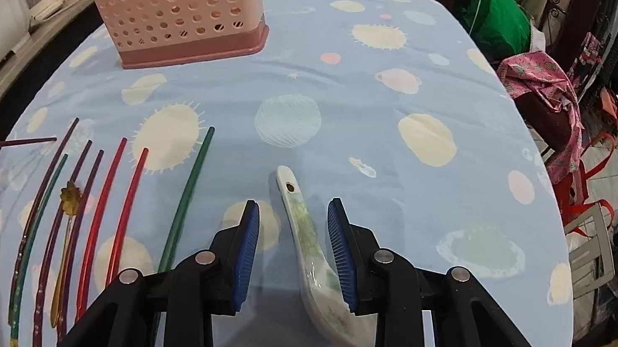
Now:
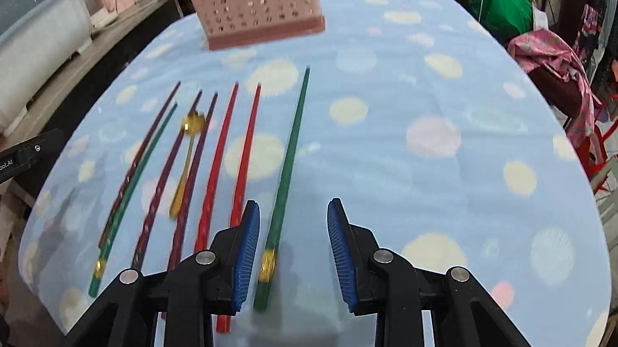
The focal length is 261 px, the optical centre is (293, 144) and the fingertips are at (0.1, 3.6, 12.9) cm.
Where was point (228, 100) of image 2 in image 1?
[109, 167]
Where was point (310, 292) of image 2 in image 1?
out of view
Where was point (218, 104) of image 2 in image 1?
[100, 170]
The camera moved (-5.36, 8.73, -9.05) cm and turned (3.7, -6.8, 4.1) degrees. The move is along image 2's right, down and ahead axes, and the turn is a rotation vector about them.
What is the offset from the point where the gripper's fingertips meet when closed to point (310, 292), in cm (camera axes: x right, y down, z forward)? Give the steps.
Same point in image 1: out of view, so can't triangulate
Depth ≈ 13.9 cm
Right of the camera ≈ 1.0 cm
Down from the camera ≈ 9.0 cm
From the fingertips = (right, down, depth) - fingertips = (1.0, 9.0, 13.9) - (0.1, 3.6, 12.9) = (0.9, 5.4, 1.0) cm
Would the fingertips close on that exact spot? no
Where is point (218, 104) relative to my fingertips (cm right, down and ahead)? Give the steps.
Same point in image 1: (100, 170)
Lens distortion: too large to triangulate
Depth ≈ 27.8 cm
Right of the camera ≈ -8.4 cm
Down from the camera ≈ -4.5 cm
From the fingertips = (right, down, depth) - fingertips = (-8.4, -4.5, 27.8) - (0.1, 3.6, 12.9) = (-8.5, -8.1, 14.9) cm
Would the fingertips close on that exact spot? no
